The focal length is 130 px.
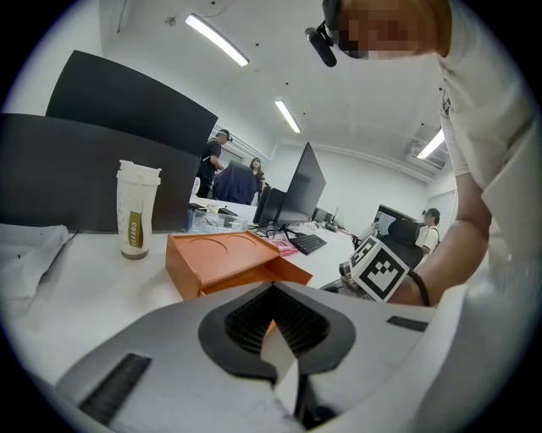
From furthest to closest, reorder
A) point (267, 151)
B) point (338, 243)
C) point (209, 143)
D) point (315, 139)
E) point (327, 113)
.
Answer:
point (267, 151), point (315, 139), point (327, 113), point (209, 143), point (338, 243)

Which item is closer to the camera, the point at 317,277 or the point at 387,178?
the point at 317,277

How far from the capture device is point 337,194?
336.0cm

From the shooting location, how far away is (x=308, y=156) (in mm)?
521

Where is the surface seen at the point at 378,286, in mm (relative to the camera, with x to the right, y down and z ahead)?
(139, 91, 123)

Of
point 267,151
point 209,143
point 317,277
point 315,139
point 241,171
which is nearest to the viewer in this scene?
point 317,277

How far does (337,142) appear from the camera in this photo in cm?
328.9

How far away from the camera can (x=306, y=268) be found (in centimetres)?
46.8

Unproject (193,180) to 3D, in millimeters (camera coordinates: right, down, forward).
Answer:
(-236, -108, 347)

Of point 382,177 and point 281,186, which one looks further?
point 281,186

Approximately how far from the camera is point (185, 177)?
324 millimetres

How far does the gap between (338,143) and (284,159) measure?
1780 mm

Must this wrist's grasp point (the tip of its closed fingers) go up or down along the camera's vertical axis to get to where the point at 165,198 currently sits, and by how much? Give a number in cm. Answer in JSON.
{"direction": "up", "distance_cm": 10.3}

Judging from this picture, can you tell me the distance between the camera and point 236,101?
269.6cm

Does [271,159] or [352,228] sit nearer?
[352,228]

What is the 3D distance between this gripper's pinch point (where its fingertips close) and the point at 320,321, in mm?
61

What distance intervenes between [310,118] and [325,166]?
146.1 cm

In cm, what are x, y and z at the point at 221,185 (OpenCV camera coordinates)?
(-49.3, -30.1, 120.2)

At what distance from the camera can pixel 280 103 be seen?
7.109 ft

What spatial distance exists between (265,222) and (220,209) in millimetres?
280

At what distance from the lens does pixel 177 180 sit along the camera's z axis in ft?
1.011

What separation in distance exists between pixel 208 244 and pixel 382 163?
4107 millimetres

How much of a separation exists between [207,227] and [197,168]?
0.741ft

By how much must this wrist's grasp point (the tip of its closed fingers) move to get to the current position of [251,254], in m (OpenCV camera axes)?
(-0.056, 0.040, 0.185)

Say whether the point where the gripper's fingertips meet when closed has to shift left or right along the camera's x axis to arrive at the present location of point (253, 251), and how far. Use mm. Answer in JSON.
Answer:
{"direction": "left", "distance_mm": 53}

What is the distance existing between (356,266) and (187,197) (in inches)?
17.51

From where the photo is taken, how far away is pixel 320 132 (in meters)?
3.476
